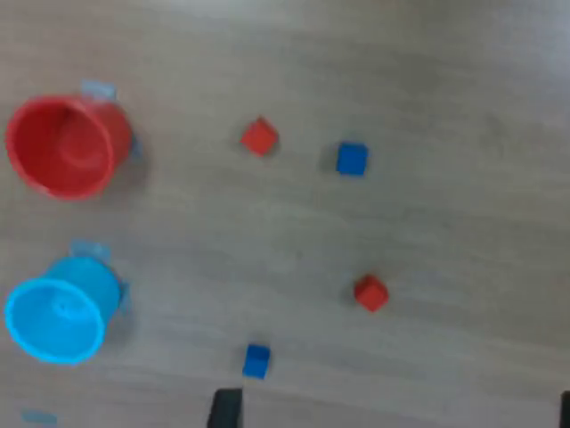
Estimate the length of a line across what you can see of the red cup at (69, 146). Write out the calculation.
Real size ≈ 9.2 cm
Edge pixels: (69, 95), (69, 199)
Apparent size = 199 - 95 = 104 px
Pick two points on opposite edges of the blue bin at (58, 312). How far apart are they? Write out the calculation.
Real size ≈ 11.0 cm
Edge pixels: (38, 358), (82, 257)
Apparent size = √((82 - 38)² + (358 - 257)²) = 110 px
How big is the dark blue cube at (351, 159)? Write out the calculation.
Real size ≈ 3.1 cm
Edge pixels: (350, 175), (354, 143)
Apparent size = √((354 - 350)² + (175 - 143)²) = 32 px
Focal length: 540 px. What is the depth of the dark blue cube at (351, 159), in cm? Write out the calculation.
Distance from the camera = focal length × real size / apparent size = 540 × 3.1 / 32 = 52.3 cm
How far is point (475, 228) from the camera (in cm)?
55.6
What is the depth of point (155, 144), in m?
0.544
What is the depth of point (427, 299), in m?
0.590
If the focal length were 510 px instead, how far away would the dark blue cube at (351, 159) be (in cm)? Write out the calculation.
Distance from the camera = focal length × real size / apparent size = 510 × 3.1 / 32 = 49.4 cm
